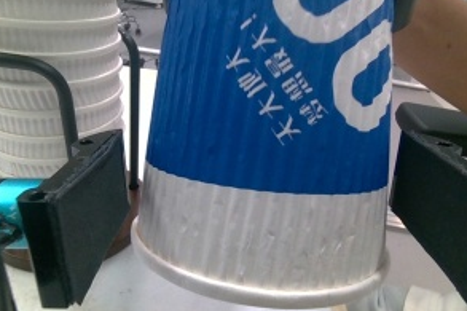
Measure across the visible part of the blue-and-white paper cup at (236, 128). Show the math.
Actual span ≈ 5.8 cm
Edges: (151, 127), (388, 132)
Span in pixels = sqrt((388 - 151)^2 + (132 - 127)^2) = 237 px
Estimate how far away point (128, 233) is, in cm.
23.0
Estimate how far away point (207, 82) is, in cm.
7.8
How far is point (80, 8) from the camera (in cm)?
16.2
